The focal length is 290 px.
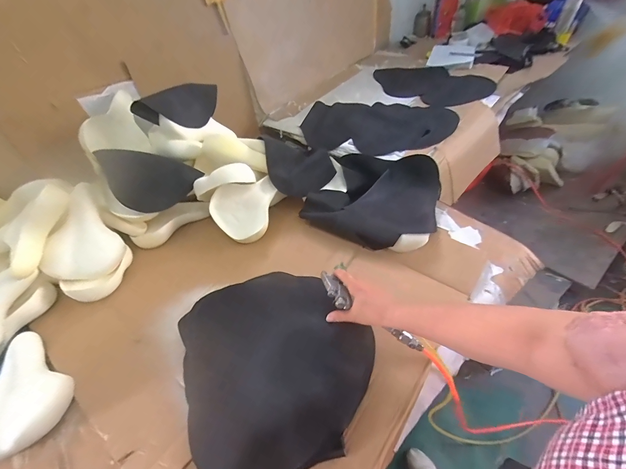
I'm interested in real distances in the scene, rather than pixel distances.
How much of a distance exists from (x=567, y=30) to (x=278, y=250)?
2.097 meters

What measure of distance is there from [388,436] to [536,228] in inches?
61.26

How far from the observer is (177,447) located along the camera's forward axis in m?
0.551

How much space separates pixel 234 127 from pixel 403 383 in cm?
117.1

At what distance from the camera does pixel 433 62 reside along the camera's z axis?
1.413 meters

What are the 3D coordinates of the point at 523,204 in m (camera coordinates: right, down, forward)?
(1.245, -0.179, 1.744)

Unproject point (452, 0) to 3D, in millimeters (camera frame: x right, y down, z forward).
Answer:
(726, -1215, 1531)

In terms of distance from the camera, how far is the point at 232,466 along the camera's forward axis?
45.0cm

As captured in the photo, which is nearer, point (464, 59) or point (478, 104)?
point (478, 104)

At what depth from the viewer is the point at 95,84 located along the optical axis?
3.109 feet

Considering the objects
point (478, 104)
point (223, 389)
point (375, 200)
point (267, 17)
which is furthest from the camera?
point (267, 17)

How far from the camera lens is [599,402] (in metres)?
0.243

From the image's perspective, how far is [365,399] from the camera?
0.560m

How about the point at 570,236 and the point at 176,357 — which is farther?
the point at 570,236

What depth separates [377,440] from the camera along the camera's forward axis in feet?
1.721

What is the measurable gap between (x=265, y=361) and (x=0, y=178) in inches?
40.63

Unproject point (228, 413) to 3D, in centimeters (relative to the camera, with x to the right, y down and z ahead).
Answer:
(-14.2, 30.2, 49.7)

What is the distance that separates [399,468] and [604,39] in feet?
7.583

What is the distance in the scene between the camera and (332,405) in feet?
1.703

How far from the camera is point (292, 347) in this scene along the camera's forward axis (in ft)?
1.833

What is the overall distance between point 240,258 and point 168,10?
0.864 m

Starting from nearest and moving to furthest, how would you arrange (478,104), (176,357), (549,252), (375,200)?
(176,357) < (375,200) < (478,104) < (549,252)
